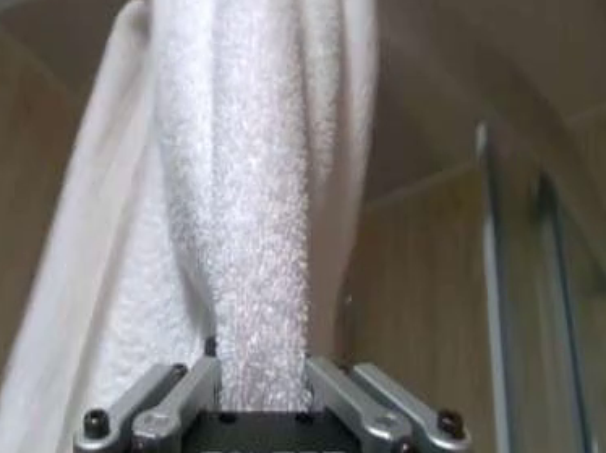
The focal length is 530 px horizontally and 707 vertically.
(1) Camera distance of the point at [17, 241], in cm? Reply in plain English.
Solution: The range from the camera to the point at [17, 241] is 95.8 cm.
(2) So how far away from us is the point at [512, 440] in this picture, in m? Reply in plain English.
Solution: In this image, the depth of the point at [512, 440] is roughly 0.444 m.
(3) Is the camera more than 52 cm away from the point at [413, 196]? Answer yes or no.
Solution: yes
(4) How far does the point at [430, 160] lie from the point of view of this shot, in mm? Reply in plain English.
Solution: The distance between the lens and the point at [430, 160] is 1110 mm.
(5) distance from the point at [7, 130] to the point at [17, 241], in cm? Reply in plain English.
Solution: The point at [7, 130] and the point at [17, 241] sit about 17.1 cm from each other.
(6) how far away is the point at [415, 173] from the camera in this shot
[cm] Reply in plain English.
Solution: Along the camera's viewing axis, the point at [415, 173] is 113.4 cm out.
